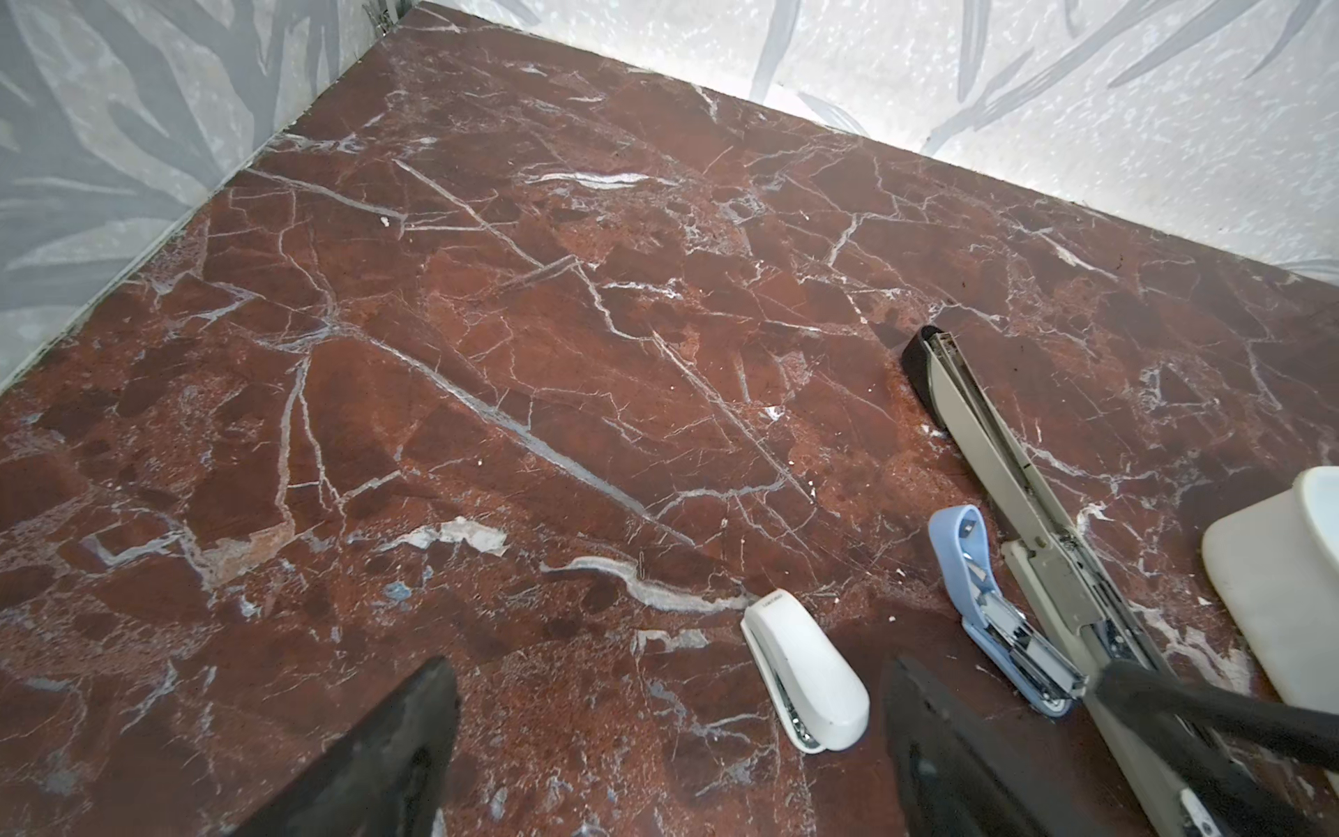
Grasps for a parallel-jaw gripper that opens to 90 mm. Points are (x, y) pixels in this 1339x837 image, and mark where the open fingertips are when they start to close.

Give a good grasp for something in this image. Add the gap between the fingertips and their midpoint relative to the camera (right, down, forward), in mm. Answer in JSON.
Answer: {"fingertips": [[944, 646], [995, 546]], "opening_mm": 70, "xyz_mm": [161, 87, 248]}

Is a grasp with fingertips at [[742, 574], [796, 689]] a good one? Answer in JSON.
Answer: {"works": false, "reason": "finger_hits_object"}

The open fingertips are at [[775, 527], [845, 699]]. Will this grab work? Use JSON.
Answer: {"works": false, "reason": "finger_hits_object"}

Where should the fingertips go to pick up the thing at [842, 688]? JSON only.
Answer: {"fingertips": [[746, 722], [829, 631]]}

